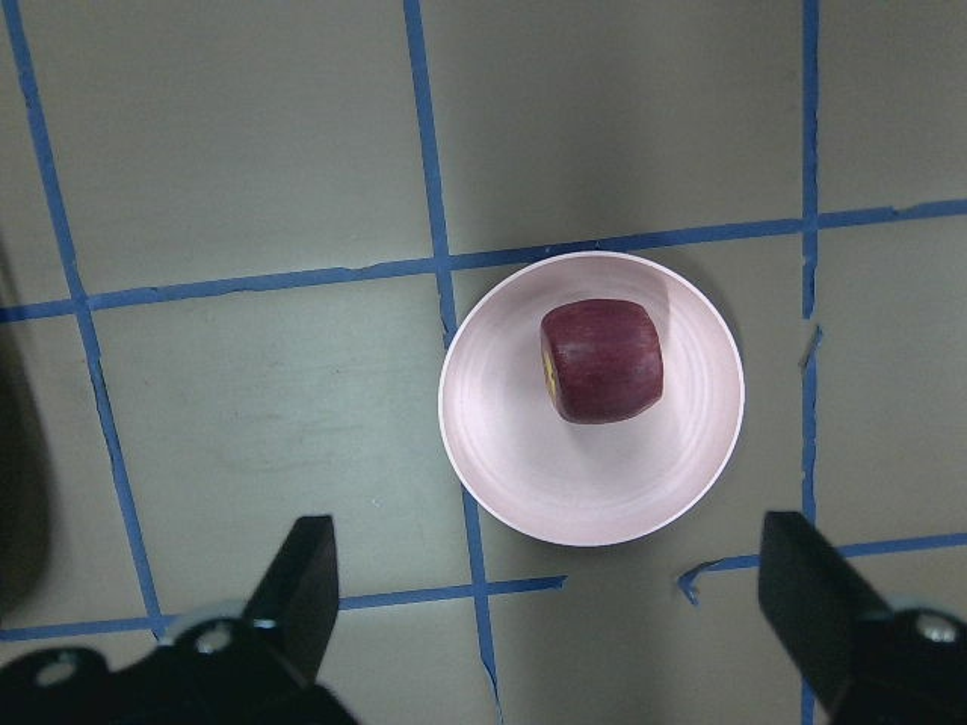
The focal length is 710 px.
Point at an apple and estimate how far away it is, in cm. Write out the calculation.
Location: (599, 343)
Opposite edges: (593, 300), (611, 422)
Apparent size = √((611 − 593)² + (422 − 300)²) = 123 px
Real size ≈ 7.3 cm
Depth = focal length × real size ÷ apparent size = 710 × 7.3 ÷ 123 = 42.1 cm
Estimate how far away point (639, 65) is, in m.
0.438
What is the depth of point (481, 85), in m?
0.439
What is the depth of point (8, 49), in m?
0.429
